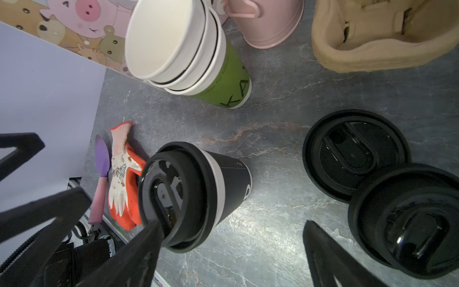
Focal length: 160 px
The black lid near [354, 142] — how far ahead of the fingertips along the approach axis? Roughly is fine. 8 cm
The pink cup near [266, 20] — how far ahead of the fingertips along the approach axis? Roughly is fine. 17 cm
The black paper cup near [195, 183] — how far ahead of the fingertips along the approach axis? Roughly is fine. 3 cm
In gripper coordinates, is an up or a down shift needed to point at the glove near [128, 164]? down
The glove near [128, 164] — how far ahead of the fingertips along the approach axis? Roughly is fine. 22 cm
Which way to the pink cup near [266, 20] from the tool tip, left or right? right
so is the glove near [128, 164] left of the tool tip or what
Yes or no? yes
